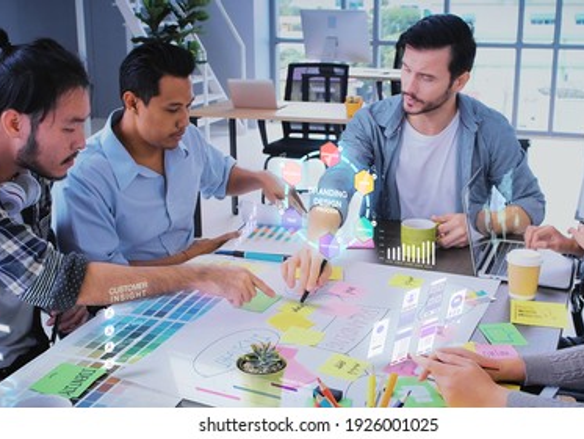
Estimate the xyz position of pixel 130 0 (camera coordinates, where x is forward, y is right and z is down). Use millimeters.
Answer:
(6176, -1341, -1820)

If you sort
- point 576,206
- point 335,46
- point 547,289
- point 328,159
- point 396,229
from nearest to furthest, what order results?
point 547,289 → point 396,229 → point 328,159 → point 576,206 → point 335,46

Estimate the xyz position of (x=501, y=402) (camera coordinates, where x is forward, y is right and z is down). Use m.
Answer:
(0.99, 0.29, 0.25)

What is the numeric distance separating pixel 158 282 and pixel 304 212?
0.64m

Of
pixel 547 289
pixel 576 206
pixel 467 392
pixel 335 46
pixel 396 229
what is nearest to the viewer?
pixel 467 392

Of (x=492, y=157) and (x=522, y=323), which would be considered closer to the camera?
(x=522, y=323)

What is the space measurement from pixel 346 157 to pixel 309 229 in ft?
1.58

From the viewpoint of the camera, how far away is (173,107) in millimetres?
1871

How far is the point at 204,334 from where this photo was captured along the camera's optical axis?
48.0 inches

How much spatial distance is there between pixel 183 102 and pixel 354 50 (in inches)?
165

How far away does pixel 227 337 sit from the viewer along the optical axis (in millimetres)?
1206

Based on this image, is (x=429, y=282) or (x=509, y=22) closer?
(x=429, y=282)

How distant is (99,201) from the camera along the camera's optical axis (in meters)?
1.71

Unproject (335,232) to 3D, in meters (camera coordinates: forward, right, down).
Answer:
(1.81, 0.11, 0.03)

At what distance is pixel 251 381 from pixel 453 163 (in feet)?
4.23

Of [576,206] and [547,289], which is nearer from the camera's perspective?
[547,289]

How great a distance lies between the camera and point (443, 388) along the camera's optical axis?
3.32ft

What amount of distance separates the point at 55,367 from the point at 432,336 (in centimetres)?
60

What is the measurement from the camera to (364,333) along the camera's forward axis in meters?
1.24

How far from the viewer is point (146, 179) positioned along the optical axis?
1862mm

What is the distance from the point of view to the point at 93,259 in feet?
5.40

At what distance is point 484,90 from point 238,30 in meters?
2.43

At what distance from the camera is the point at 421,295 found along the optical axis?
56.2 inches
